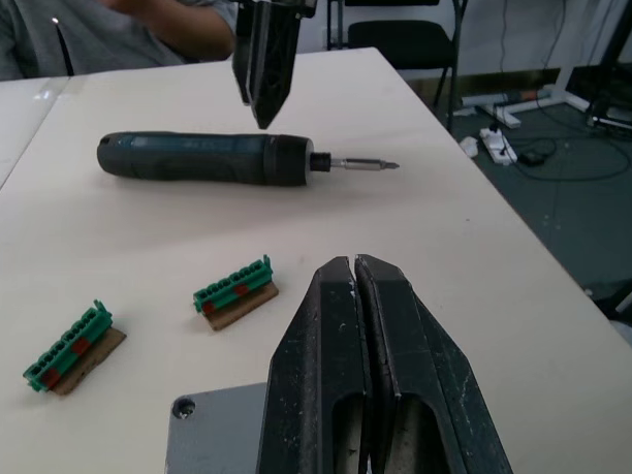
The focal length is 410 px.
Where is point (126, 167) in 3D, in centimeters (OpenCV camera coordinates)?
(-15.0, -5.5, 31.8)

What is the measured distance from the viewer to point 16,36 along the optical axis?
0.67m

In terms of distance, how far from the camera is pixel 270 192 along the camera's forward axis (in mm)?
308

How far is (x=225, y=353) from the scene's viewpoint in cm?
21.1

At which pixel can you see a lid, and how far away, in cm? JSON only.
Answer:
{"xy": [215, 443], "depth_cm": 12.4}

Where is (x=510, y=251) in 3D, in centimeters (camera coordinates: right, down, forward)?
(12.2, 0.9, 25.3)

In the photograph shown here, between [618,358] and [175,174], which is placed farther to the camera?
[175,174]

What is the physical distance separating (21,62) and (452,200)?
785 mm

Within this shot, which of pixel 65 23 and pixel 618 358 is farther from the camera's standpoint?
pixel 65 23

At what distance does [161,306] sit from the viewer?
0.23 metres

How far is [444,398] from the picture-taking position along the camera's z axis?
58 mm

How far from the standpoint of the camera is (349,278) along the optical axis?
0.08m

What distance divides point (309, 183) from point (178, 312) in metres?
0.14

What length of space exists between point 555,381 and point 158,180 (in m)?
0.30

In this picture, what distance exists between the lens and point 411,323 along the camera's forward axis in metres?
0.07

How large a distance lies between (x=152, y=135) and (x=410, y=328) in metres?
0.30

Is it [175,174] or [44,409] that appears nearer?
[44,409]

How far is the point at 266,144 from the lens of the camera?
29.4 cm
